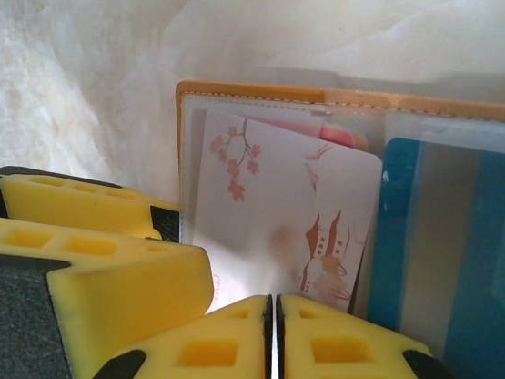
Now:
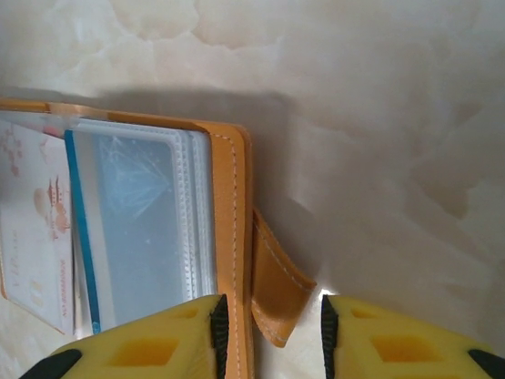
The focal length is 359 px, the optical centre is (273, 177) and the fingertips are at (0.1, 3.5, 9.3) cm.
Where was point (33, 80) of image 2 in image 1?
[278, 56]
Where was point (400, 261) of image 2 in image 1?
out of view
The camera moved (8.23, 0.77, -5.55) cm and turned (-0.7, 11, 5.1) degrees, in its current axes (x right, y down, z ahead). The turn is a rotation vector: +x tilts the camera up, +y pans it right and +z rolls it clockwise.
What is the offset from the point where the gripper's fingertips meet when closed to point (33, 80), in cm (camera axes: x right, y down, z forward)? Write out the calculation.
Match in image 1: (278, 56)
Lens distortion: small
With the camera's turn undone = (278, 56) rotated by (0.7, -11, -5.1) degrees = (197, 52)
Shift in x = 197 − 33 = 164 px
Pixels from centre = 197 − 273 = -76 px
Depth = (focal length × move right − pixels from centre × move ahead) ÷ shift = (359 × 8.23 − (-76) × (-5.55)) ÷ 164 = (2954.57 − 421.8) ÷ 164 = 2532.77 ÷ 164 = 15.4 cm
Right of the camera = (x − centre x) × depth ÷ focal length = (33 − 273) × 15.4 ÷ 359 = -10.3 cm
Down from the camera = (y − centre y) × depth ÷ focal length = (80 − 177) × 15.4 ÷ 359 = -4.2 cm
From the fingertips = (right, down, depth) − fingertips = (-10.3, -4.2, 15.4) − (0.1, 3.5, 9.3) = (-10.4, -7.7, 6.1) cm
Would closing now pinch that exact spot? no
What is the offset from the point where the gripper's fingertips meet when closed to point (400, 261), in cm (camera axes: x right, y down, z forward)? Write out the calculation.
Match in image 1: out of view, so can't triangulate
Estimated depth ≈ 8.8 cm
Right of the camera = (x − centre x) × depth ÷ focal length = (400 − 273) × 8.8 ÷ 359 = 3.1 cm
Down from the camera = (y − centre y) × depth ÷ focal length = (261 − 177) × 8.8 ÷ 359 = 2.1 cm
From the fingertips = (right, down, depth) − fingertips = (3.1, 2.1, 8.8) − (0.1, 3.5, 9.3) = (3.0, -1.4, -0.5) cm
Would closing now pinch that exact spot? maybe
